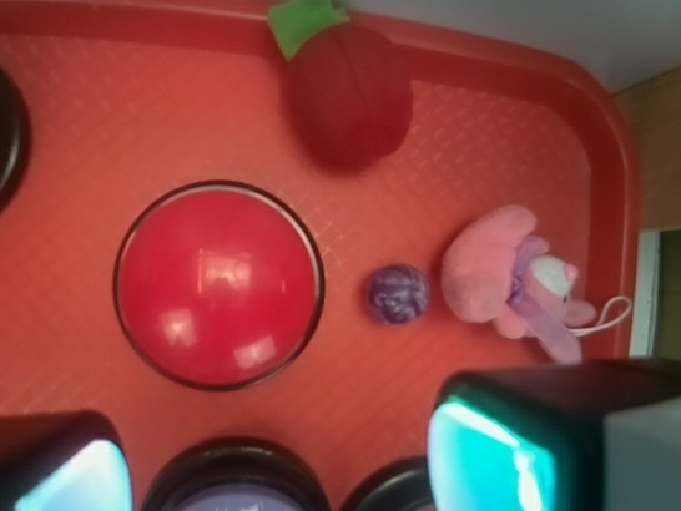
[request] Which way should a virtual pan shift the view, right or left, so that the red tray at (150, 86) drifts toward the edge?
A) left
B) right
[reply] B)
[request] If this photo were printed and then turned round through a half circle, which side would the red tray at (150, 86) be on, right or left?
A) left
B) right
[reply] B)
